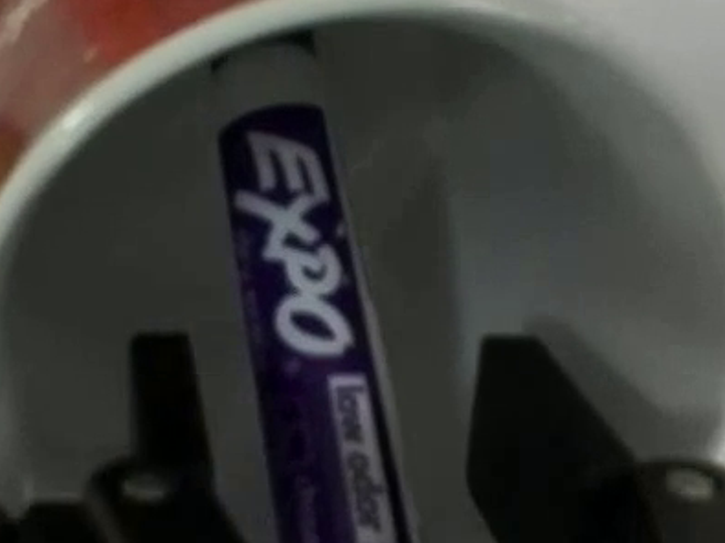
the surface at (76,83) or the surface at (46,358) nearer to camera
surface at (76,83)
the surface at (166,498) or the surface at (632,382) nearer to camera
surface at (166,498)
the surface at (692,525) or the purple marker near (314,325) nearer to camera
surface at (692,525)
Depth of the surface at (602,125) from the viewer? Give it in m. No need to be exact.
0.16
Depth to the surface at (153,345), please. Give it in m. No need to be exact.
0.16
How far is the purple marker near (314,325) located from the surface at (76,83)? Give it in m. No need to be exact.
0.05
